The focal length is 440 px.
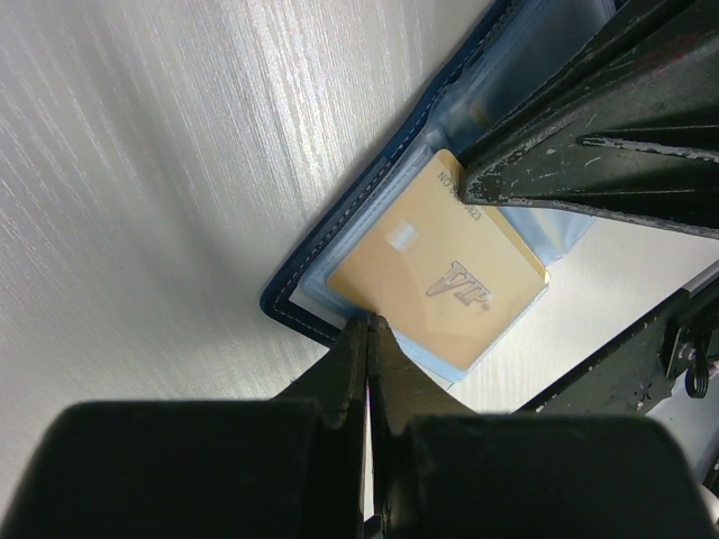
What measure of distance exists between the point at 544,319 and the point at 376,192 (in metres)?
0.14

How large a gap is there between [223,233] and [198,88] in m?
0.04

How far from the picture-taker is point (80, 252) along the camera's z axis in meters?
0.10

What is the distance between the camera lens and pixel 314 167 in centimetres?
12.1

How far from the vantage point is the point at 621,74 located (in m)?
0.10

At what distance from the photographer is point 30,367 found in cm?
10.4

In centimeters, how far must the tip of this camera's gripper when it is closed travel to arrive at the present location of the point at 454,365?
4.3

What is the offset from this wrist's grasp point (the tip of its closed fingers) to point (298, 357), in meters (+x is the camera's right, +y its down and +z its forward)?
(-0.023, 0.010, -0.003)

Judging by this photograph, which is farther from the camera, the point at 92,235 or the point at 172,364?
the point at 172,364

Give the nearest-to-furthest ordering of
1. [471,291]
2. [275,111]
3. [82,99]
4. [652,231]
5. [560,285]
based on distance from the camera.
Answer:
[82,99]
[275,111]
[471,291]
[560,285]
[652,231]

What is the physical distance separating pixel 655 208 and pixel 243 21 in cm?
12.1

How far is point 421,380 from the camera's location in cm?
9.0

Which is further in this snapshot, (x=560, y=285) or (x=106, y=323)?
(x=560, y=285)

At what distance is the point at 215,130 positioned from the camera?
4.06 inches

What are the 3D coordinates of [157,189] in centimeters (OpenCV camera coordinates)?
(-4.9, -1.9, 10.2)

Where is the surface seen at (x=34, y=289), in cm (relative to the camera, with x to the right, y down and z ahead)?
(-7.4, 0.4, 9.7)

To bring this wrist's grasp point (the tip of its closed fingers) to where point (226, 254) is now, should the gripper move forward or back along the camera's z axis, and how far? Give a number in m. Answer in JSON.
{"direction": "back", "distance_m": 0.031}

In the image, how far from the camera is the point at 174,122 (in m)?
0.10

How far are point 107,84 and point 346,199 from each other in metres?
0.07

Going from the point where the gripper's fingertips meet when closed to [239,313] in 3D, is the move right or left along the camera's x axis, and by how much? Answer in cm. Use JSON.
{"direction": "left", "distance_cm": 3.7}

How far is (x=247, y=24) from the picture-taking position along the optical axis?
9.7 cm

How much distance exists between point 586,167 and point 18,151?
137 millimetres

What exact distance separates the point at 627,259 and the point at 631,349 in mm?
88

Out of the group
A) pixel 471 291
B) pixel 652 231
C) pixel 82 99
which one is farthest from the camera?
pixel 652 231

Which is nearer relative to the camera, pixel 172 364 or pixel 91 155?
pixel 91 155

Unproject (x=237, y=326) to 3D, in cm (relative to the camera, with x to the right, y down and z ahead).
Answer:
(-3.8, 1.7, 12.9)

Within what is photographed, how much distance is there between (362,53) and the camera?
11.4 cm
